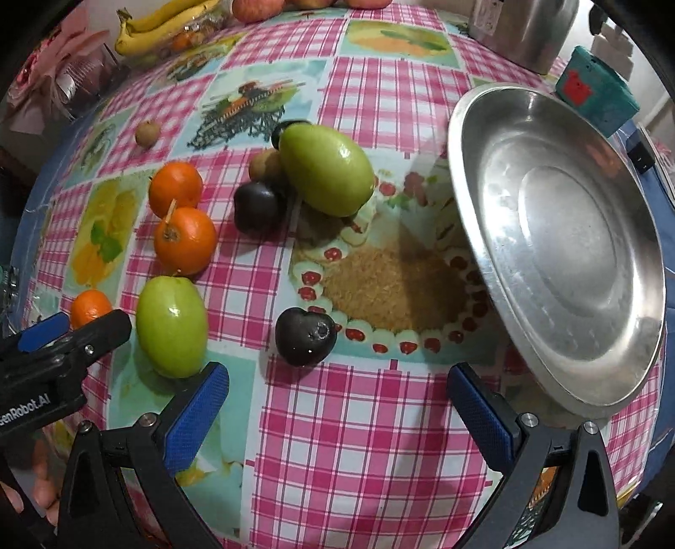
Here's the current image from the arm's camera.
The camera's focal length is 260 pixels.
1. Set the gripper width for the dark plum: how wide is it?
~1.0 in
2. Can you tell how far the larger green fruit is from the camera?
~4.0 in
